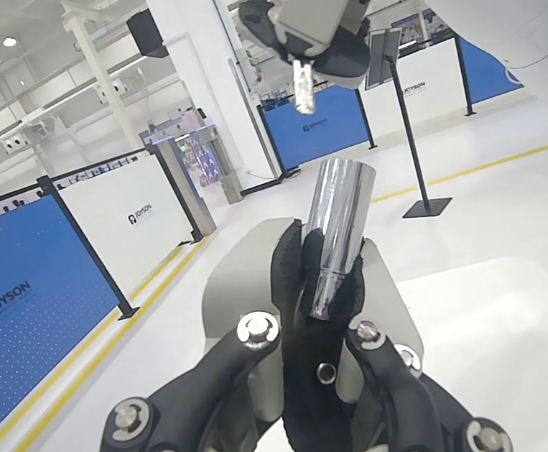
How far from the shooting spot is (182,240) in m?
3.872

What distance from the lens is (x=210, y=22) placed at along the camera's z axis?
4450 mm

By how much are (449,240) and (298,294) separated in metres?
2.119

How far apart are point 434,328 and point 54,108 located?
6265 millimetres

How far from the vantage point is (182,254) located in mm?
3841

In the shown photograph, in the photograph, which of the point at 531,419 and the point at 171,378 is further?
the point at 171,378

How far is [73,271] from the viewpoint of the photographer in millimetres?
2467

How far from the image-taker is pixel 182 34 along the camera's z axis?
4527 mm

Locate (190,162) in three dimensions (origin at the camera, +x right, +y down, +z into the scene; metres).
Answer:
(-1.206, -0.923, 5.127)

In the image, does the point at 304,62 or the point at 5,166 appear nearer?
the point at 304,62

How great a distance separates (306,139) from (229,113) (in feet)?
4.021

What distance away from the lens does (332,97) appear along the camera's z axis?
16.609 feet

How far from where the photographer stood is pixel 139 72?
5312 millimetres

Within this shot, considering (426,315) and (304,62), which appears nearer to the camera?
(304,62)

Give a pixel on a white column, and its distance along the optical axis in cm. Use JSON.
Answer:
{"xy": [191, 30], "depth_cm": 451.3}

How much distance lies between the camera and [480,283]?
1.765ft

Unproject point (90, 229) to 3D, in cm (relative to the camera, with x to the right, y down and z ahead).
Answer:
(-142.3, 2.9, 272.8)

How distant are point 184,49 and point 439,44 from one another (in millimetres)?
3375
